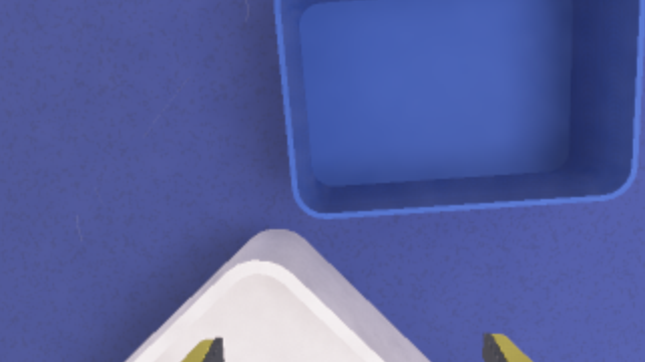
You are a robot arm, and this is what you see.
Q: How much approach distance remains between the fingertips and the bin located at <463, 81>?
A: 19.7 cm.
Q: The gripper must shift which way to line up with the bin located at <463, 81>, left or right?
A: Right.
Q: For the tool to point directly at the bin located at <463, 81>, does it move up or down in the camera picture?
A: Up.
